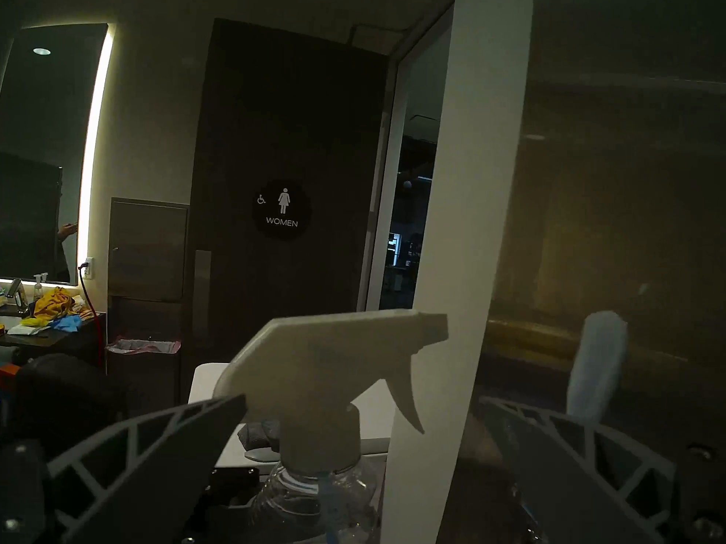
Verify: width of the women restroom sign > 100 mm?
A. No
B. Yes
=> B
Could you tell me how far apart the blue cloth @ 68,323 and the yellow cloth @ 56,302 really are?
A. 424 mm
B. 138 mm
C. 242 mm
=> B
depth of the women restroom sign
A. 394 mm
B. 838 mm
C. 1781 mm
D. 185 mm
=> C
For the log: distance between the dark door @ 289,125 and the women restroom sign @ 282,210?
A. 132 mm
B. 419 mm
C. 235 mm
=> B
